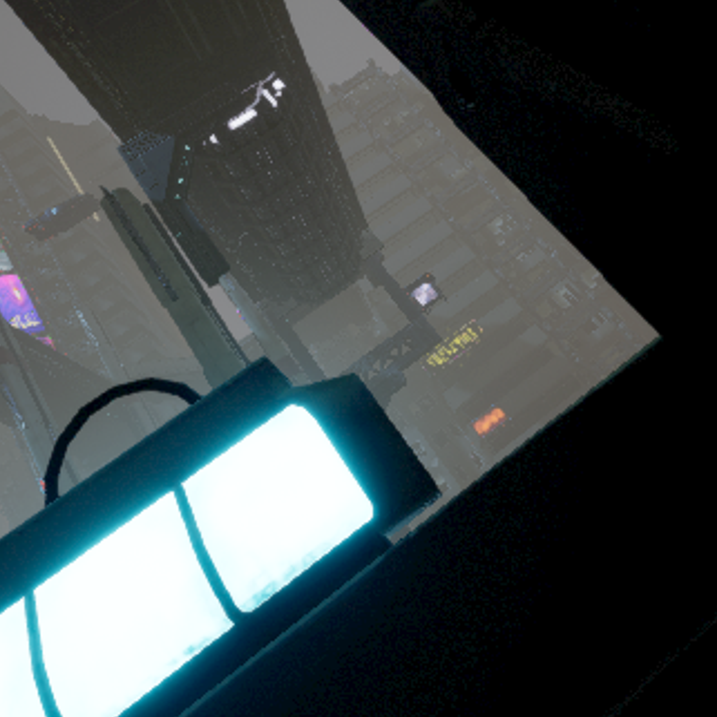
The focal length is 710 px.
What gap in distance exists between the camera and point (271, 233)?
81.4 feet

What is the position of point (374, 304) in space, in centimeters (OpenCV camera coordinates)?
(144, -477, 6050)

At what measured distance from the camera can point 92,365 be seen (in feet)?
212

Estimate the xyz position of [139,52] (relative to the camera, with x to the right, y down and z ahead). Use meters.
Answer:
(-5.41, -7.66, 17.66)

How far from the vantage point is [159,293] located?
671 inches

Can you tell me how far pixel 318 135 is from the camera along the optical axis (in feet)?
77.8

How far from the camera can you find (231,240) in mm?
26084

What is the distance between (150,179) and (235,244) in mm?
7373

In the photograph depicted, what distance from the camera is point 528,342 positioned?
177ft

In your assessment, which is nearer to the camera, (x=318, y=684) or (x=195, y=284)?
(x=318, y=684)

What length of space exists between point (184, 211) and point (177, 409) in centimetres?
4206

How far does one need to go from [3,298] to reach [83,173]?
1623 cm

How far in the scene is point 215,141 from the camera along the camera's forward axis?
20.0 m

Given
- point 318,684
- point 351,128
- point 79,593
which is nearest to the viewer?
point 318,684

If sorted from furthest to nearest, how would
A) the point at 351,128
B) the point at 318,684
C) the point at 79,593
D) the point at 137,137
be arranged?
the point at 351,128, the point at 137,137, the point at 79,593, the point at 318,684

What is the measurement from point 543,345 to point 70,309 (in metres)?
41.7

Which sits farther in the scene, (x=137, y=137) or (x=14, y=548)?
(x=137, y=137)

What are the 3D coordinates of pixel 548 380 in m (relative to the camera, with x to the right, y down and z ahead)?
(14.25, 1.51, 52.76)

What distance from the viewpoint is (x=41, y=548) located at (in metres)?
1.34

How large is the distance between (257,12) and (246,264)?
1109cm

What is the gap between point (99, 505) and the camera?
1.34 m

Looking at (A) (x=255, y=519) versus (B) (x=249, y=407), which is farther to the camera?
(B) (x=249, y=407)

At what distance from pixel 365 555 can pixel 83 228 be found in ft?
238
